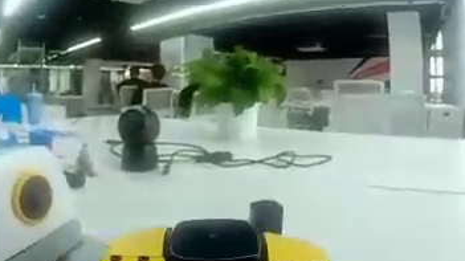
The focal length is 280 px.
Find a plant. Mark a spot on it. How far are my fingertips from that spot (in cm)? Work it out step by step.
Where the fingertips would meet: pixel (251, 211), depth ≈ 12.8 cm
Plant: pixel (239, 77), depth ≈ 86.1 cm
Ahead = object depth - fingertip depth = 86.1 - 12.8 = 73.3 cm
Right of the fingertips ≈ 2.4 cm
Down from the fingertips ≈ -11.7 cm
Distance = √(ahead² + right² + down²) = √(73.3² + 2.4² + (-11.7)²) = 74.3 cm
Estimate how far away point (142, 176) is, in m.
0.53
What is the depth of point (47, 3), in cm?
367.5
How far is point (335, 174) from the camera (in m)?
0.53
